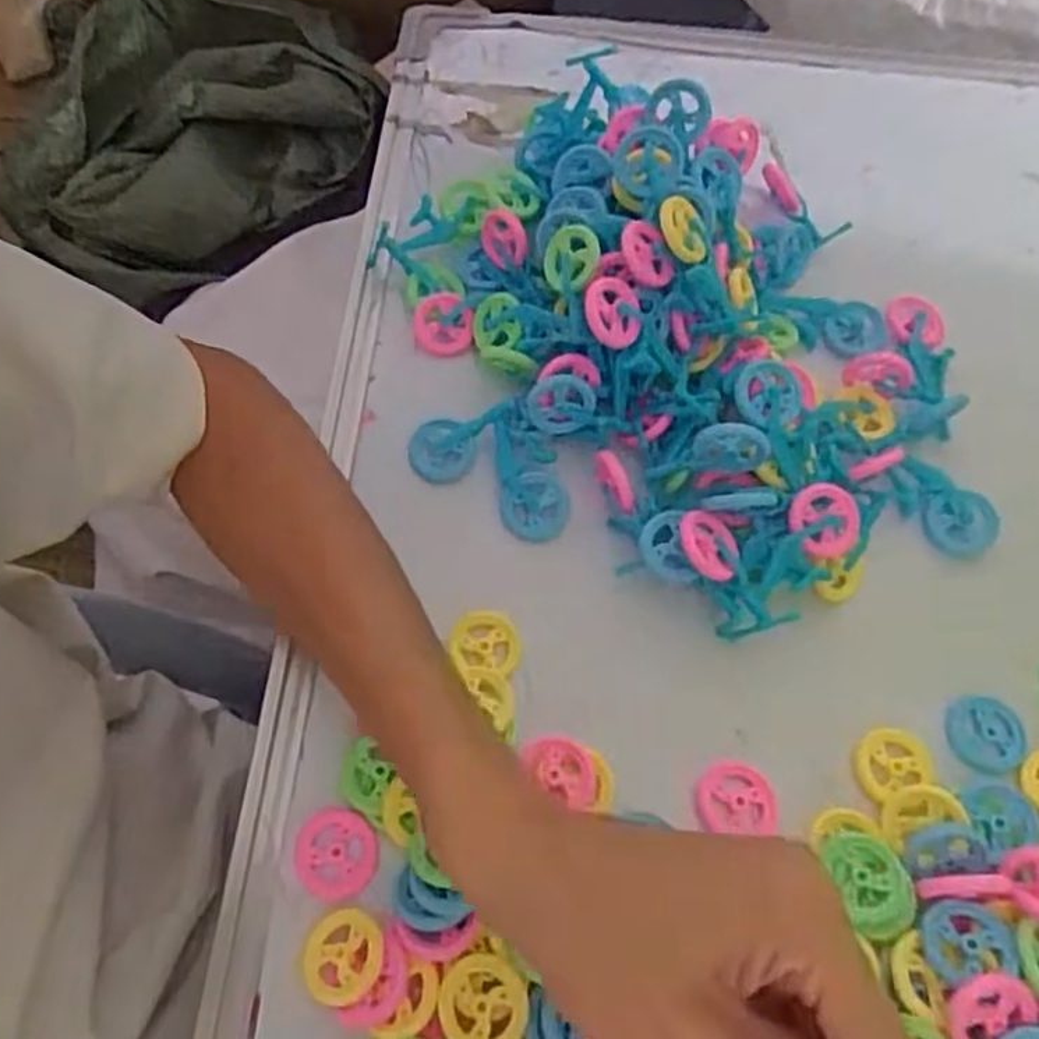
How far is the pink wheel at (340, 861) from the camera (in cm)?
33.4
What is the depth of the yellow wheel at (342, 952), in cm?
31.6
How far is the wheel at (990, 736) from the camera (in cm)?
36.1
